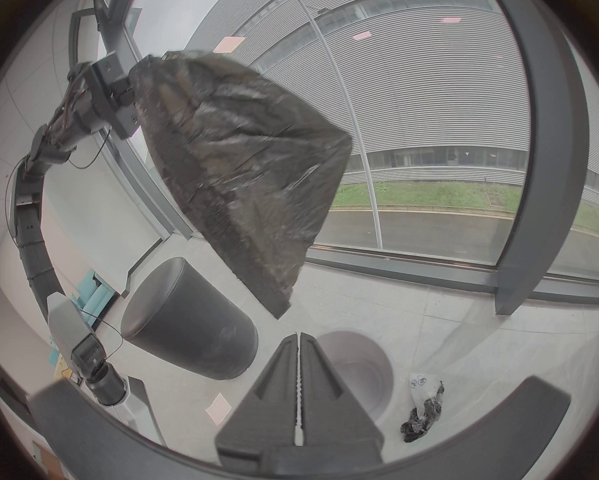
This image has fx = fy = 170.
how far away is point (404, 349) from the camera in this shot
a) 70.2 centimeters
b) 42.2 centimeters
b
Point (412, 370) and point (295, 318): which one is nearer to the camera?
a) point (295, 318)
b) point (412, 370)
b
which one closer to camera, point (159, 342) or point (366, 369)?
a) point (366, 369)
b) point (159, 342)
b
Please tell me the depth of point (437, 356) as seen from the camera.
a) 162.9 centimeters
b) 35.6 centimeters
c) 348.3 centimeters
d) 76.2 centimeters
b
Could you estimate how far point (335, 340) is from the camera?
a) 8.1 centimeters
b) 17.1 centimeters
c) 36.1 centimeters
c
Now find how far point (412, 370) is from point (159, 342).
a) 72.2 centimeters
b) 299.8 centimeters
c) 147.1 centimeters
a
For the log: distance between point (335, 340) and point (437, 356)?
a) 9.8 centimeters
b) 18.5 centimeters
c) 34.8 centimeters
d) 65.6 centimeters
c
